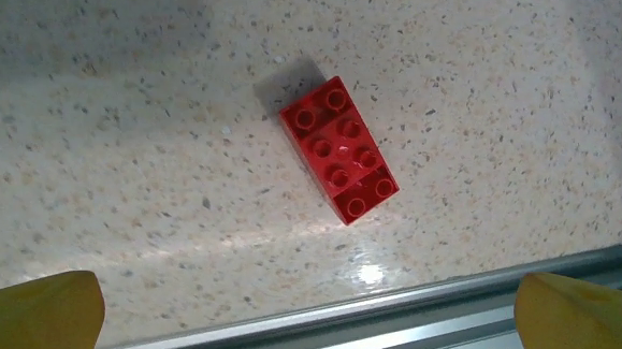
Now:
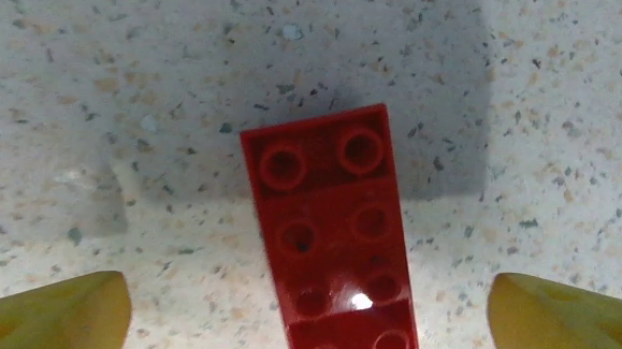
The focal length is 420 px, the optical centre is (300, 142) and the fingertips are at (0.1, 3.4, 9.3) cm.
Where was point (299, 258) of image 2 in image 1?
[326, 159]
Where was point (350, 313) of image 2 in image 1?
[359, 178]
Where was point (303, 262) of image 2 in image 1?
[329, 160]
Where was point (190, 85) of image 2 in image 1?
[240, 102]
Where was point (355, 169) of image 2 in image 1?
[335, 108]
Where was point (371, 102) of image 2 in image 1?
[330, 77]
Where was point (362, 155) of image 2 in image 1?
[336, 100]
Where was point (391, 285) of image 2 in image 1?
[373, 158]
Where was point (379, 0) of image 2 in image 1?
[315, 29]
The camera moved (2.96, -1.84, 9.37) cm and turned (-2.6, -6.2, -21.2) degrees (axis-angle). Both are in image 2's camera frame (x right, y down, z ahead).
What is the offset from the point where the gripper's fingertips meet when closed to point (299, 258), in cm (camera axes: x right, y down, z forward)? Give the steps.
Match in image 1: (326, 159)
Lens distortion: small
Corrected for the turn = (326, 159) rotated by (2.6, 6.2, 21.2) degrees = (366, 157)
Disparity in y = 157 - 258 = -101 px
Pixels from centre = 157 - 142 = 15 px
Depth = (focal length × move down - pixels from centre × move ahead) / disparity = (420 × (-1.84) - 15 × 9.37) / (-101) = (-772.8 - 140.55) / (-101) = -913.35 / (-101) = 9.0 cm
Right of the camera = (x - centre x) × depth / focal length = (299 - 300) × 9.0 / 420 = 0.0 cm
Down from the camera = (y - centre y) × depth / focal length = (258 - 142) × 9.0 / 420 = 2.5 cm
From the fingertips = (right, down, depth) - fingertips = (0.0, 2.5, 9.0) - (0.1, 3.4, 9.3) = (-0.1, -0.9, -0.3) cm
Between the fingers? yes
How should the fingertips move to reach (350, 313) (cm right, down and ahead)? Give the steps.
Match in image 1: (359, 178)
Lens distortion: small
Corrected for the turn = (359, 178) rotated by (2.6, 6.2, 21.2) degrees = (391, 187)
Disparity in y = 187 - 313 = -126 px
Pixels from centre = 187 - 142 = 45 px
Depth = (focal length × move down - pixels from centre × move ahead) / disparity = (420 × (-1.84) - 45 × 9.37) / (-126) = (-772.8 - 421.65) / (-126) = -1194.45 / (-126) = 9.5 cm
Right of the camera = (x - centre x) × depth / focal length = (350 - 300) × 9.5 / 420 = 1.1 cm
Down from the camera = (y - centre y) × depth / focal length = (313 - 142) × 9.5 / 420 = 3.9 cm
From the fingertips = (right, down, depth) - fingertips = (1.1, 3.9, 9.5) - (0.1, 3.4, 9.3) = (1.0, 0.5, 0.2) cm
Between the fingers? yes
